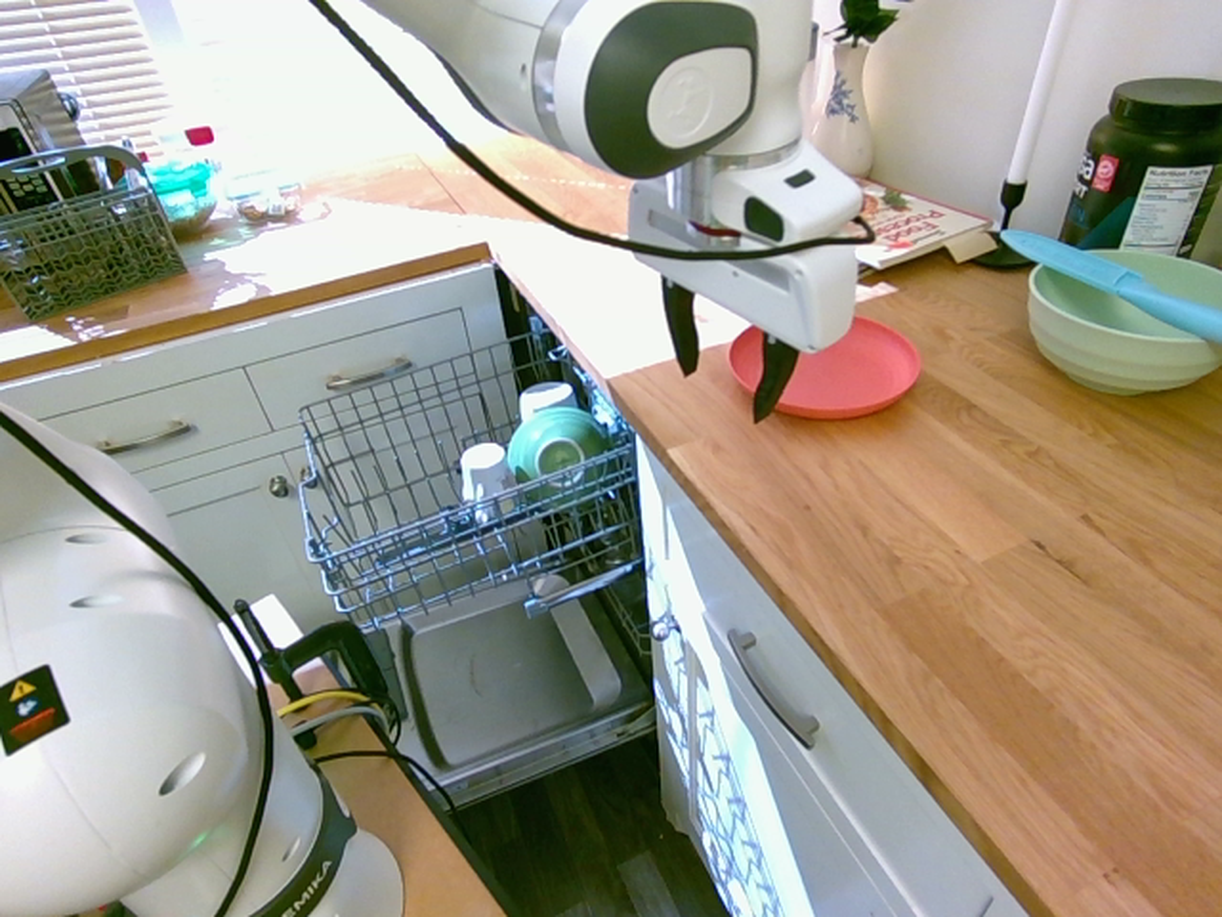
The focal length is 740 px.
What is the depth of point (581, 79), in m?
0.372
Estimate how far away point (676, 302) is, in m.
0.615
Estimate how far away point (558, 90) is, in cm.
38.7
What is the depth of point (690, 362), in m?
0.648
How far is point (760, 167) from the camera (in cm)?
45.9
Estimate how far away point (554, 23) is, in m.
0.383
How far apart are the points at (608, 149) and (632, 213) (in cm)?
20.5
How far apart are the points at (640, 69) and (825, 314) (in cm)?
19.9
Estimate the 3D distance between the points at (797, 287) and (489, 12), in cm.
24.6
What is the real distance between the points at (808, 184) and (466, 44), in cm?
21.8
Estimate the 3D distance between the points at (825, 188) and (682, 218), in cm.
12.2
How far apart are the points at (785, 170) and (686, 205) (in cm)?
6.8
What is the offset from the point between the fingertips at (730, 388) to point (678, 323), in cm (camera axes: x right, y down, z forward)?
-4.5, -5.4, -0.7
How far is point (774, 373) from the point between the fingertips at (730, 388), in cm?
7.7
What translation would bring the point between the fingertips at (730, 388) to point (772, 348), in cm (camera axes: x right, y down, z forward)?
1.7, -2.1, -8.7
